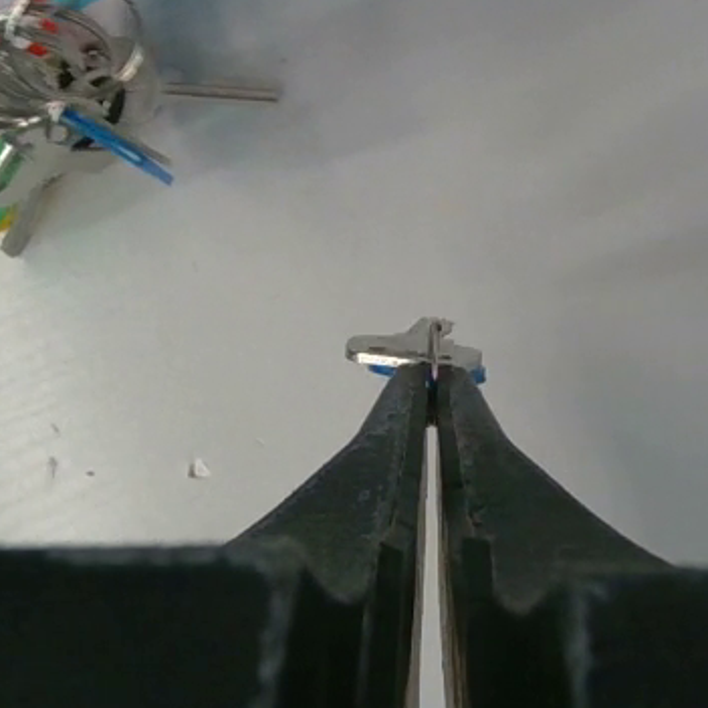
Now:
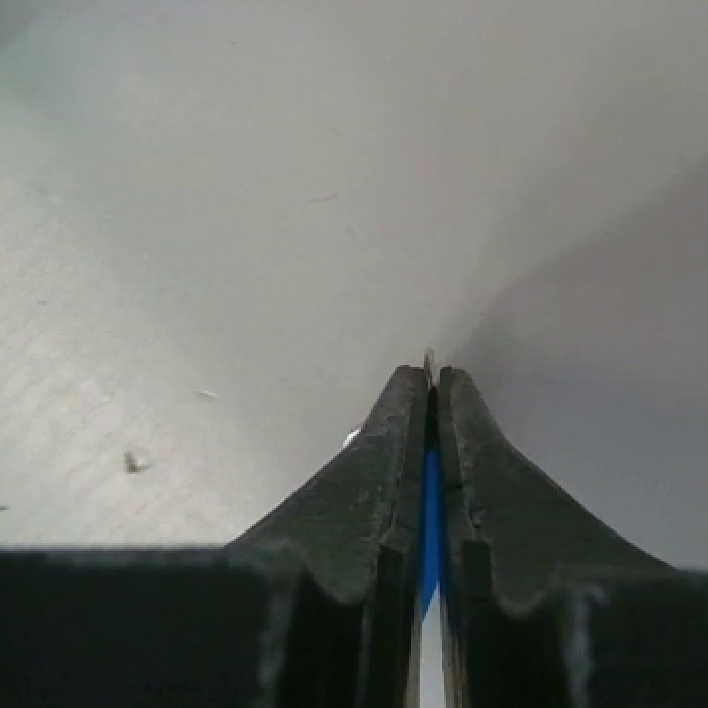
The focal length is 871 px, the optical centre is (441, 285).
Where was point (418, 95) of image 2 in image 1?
[461, 293]
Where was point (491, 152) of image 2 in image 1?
[495, 345]
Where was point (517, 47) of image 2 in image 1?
[534, 284]
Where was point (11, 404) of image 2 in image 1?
[121, 404]
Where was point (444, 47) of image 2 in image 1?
[488, 268]
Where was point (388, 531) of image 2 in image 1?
on the gripper
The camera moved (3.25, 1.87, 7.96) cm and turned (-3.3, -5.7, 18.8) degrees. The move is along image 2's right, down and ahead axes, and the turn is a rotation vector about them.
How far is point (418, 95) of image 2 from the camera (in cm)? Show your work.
Match in image 1: (461, 293)
Lens distortion: small
Without the rotation = (461, 293) rotated by (3.3, 5.7, -18.8) degrees = (540, 222)
Disparity in y = 222 - 95 = 127 px
Pixels from centre = 222 - 285 = -63 px
Depth = (focal length * move down - pixels from centre * move ahead) / disparity = (871 * 1.87 - (-63) * 7.96) / 127 = (1628.77 - (-501.48)) / 127 = 2130.25 / 127 = 16.8 cm
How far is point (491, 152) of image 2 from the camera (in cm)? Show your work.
Match in image 1: (495, 345)
Lens distortion: small
Without the rotation = (495, 345) rotated by (3.3, 5.7, -18.8) degrees = (590, 261)
Disparity in y = 261 - 152 = 109 px
Pixels from centre = 261 - 285 = -24 px
Depth = (focal length * move down - pixels from centre * move ahead) / disparity = (871 * 1.87 - (-24) * 7.96) / 109 = (1628.77 - (-191.04)) / 109 = 1819.81 / 109 = 16.7 cm
